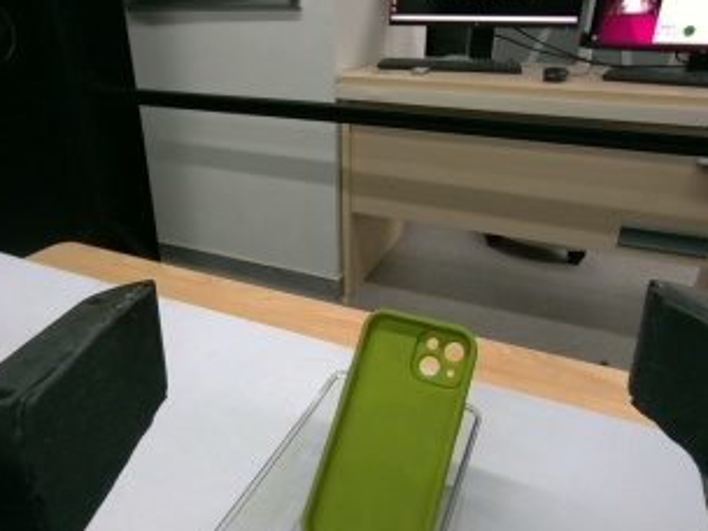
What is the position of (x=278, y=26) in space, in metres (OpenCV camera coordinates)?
(-0.211, -0.666, 1.406)

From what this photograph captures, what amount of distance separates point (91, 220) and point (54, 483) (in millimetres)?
1751

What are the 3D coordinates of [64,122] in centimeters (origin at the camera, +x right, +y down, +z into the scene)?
(-85.2, -42.1, 147.3)

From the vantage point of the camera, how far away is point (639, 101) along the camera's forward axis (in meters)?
1.147

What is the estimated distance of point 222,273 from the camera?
6.343ft

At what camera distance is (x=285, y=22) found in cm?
139.4

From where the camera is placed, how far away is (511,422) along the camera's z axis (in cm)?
39.8

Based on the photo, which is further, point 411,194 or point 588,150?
point 411,194

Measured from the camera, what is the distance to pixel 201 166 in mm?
1766

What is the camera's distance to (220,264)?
6.339ft

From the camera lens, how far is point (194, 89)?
5.252 ft

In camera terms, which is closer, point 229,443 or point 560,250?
point 229,443

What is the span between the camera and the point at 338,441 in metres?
0.316

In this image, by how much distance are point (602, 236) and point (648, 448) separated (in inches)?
42.95

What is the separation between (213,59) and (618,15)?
3.880 feet

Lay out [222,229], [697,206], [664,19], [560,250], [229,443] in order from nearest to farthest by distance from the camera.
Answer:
[229,443]
[697,206]
[664,19]
[222,229]
[560,250]

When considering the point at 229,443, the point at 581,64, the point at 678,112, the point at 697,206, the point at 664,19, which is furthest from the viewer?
the point at 581,64

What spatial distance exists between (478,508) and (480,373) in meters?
0.169

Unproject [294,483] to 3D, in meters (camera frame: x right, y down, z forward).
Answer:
(-0.041, 0.150, 0.346)

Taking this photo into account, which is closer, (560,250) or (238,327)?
(238,327)

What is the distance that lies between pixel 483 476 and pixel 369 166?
1271 millimetres

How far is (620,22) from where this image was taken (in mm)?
1429

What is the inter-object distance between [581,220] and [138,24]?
145.6cm
